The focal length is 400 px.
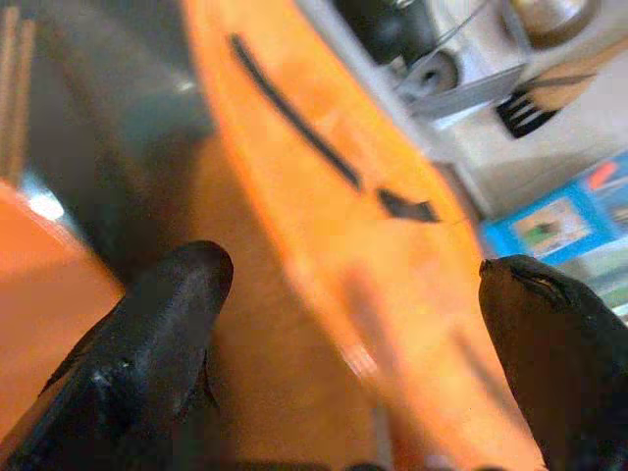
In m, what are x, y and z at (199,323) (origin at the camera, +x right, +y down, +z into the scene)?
(-0.024, 0.018, 0.080)

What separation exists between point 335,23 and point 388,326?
0.830 feet

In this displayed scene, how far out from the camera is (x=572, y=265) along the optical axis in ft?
1.99

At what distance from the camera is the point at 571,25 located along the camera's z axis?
0.60 m

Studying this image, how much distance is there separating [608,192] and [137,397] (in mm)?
666

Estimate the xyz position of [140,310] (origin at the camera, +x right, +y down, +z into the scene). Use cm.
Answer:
(-3.0, 1.3, 6.7)

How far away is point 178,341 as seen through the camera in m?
0.07

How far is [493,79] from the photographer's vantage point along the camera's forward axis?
472 millimetres

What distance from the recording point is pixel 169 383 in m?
0.07

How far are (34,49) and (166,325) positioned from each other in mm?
201

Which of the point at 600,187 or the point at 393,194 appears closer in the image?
the point at 393,194

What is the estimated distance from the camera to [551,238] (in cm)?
58.0

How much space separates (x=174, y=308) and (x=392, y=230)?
0.14 meters

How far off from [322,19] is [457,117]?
320 millimetres

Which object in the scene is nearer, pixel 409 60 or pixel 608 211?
pixel 409 60

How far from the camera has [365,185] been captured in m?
0.19

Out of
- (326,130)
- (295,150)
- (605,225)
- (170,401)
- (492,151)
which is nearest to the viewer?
(170,401)

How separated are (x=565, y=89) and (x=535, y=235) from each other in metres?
0.23

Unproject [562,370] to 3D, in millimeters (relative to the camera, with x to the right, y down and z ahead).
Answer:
(42, 23, 68)

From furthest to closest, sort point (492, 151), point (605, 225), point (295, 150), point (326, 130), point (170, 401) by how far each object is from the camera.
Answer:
1. point (492, 151)
2. point (605, 225)
3. point (326, 130)
4. point (295, 150)
5. point (170, 401)

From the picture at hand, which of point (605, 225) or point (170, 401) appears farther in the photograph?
point (605, 225)

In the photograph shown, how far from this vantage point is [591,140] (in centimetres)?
63.9

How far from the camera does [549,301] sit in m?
0.07
